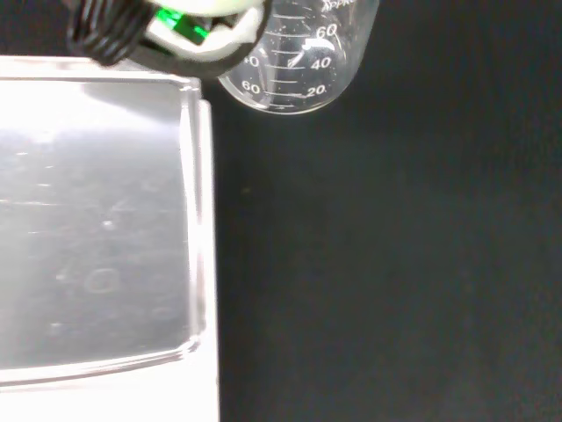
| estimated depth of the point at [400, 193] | 35.7 centimetres |
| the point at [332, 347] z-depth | 30.6 centimetres |
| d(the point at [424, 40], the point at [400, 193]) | 14.2 centimetres |
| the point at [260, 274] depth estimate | 32.0 centimetres |
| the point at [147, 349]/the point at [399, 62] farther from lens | the point at [399, 62] |
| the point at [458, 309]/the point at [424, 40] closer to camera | the point at [458, 309] |
